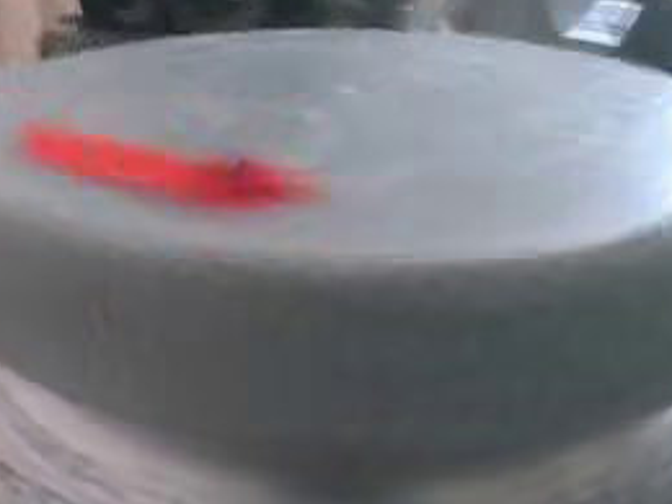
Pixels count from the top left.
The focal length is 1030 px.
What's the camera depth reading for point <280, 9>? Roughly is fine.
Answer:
From the viewpoint of this photo, point <280, 9> is 15 cm away.
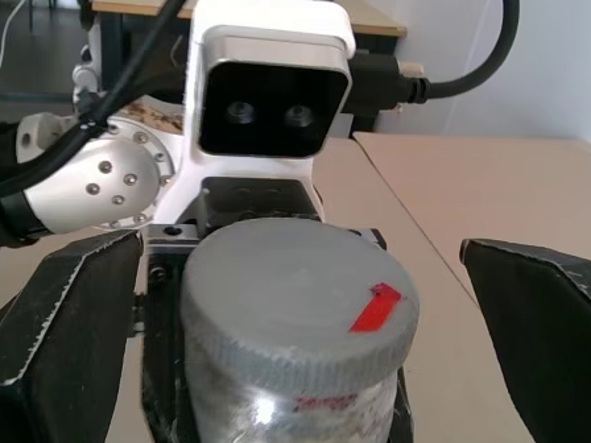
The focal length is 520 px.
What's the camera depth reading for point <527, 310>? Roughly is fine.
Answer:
From the viewpoint of this photo, point <527, 310> is 9 cm away.
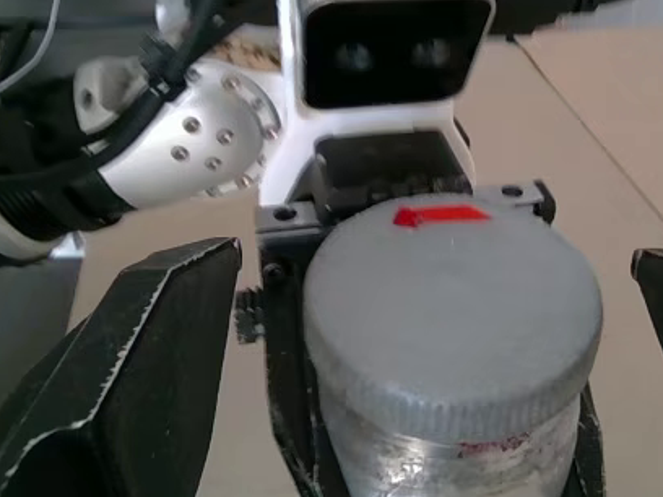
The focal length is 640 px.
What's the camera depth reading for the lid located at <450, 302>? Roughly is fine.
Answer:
From the viewpoint of this photo, the lid located at <450, 302> is 9 cm away.
